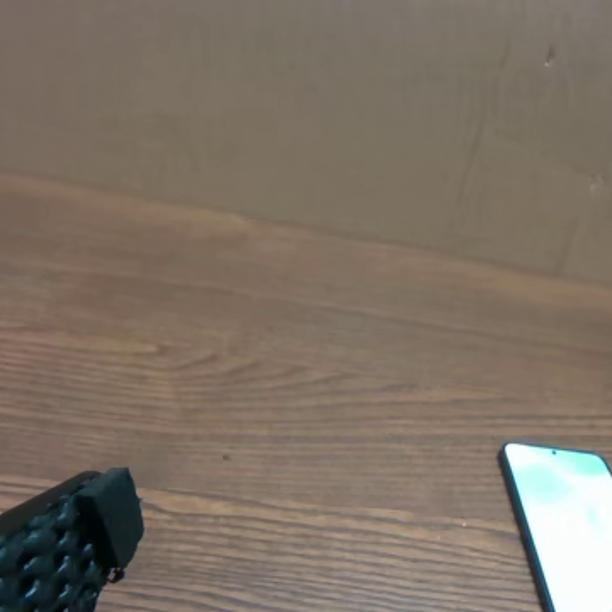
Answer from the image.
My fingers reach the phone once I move 0.113 metres right, 0.184 metres down and 0.140 metres forward.
